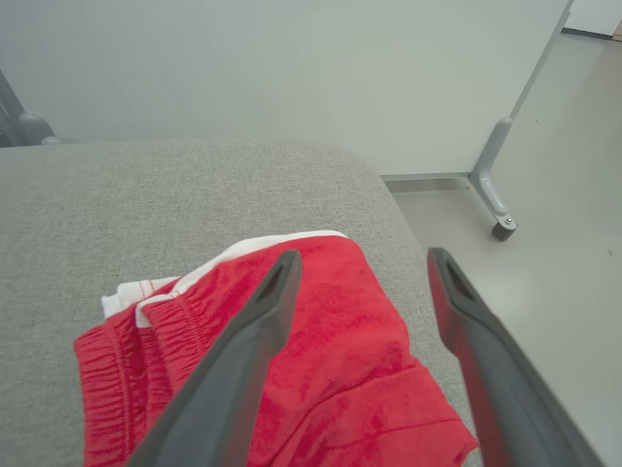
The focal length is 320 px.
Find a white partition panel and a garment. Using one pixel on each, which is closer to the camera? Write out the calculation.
White partition panel: pixel (261, 65), depth: about 55.1 cm
Garment: pixel (326, 377), depth: about 15.1 cm
Comparison: 15.1 < 55.1
Answer: garment
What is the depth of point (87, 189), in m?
0.252
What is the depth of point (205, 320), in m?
0.152
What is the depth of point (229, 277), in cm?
16.5
